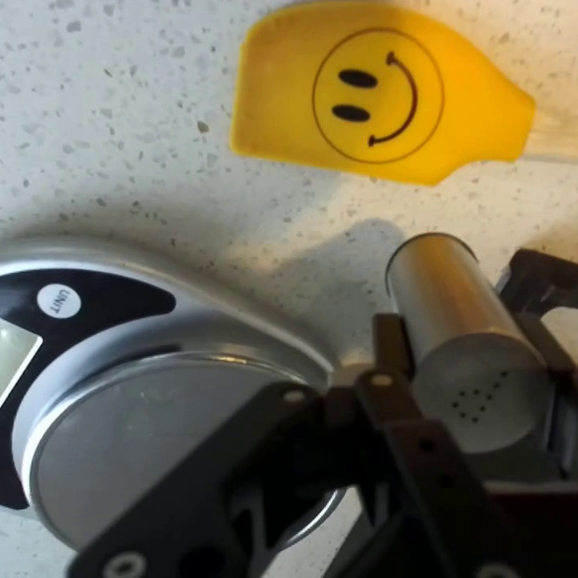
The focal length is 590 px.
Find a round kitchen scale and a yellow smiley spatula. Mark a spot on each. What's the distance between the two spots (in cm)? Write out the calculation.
Round kitchen scale: at (61, 297), depth ~ 22.6 cm
Yellow smiley spatula: at (380, 95), depth ~ 21.8 cm
Offset across the image ~ 14.3 cm
Depth offset = 22.6 - 21.8 = 0.8 cm
Distance = sqrt(offset across the image**2 + depth offset**2) = sqrt(14.3**2 + 0.8**2) = 14.3 cm
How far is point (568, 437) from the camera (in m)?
0.13
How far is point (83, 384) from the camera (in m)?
0.23
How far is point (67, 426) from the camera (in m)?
0.24
